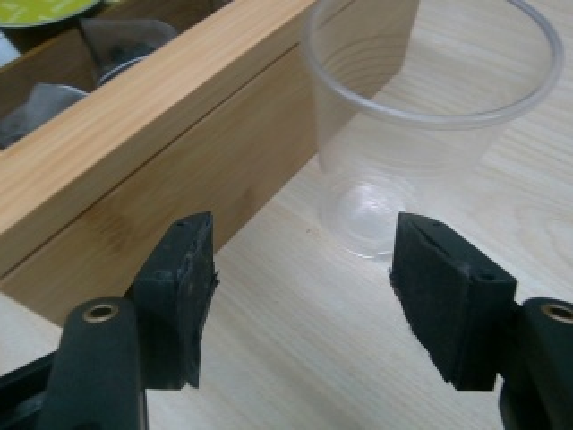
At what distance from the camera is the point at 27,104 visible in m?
0.123

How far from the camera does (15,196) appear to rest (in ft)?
0.300

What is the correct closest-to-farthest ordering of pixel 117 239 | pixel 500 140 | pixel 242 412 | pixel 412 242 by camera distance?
pixel 412 242 → pixel 117 239 → pixel 242 412 → pixel 500 140

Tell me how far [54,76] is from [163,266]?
0.416 ft

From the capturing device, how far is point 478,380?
0.251ft

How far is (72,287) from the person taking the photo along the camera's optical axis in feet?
0.375

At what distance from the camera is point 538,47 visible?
115 mm

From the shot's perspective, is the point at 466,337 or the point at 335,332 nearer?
the point at 466,337

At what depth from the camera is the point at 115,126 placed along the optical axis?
104 millimetres

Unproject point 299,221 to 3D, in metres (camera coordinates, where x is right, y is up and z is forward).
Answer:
(0.006, -0.003, 0.190)

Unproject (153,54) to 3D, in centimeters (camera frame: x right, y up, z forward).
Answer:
(-4.2, 5.1, 12.1)

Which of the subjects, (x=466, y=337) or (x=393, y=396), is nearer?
(x=466, y=337)

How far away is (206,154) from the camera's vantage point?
13.4 centimetres

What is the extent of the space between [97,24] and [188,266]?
130mm

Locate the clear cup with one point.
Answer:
[428, 135]

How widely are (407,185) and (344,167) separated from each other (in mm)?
22

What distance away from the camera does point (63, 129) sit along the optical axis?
10.4 cm

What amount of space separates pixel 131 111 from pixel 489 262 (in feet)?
0.315
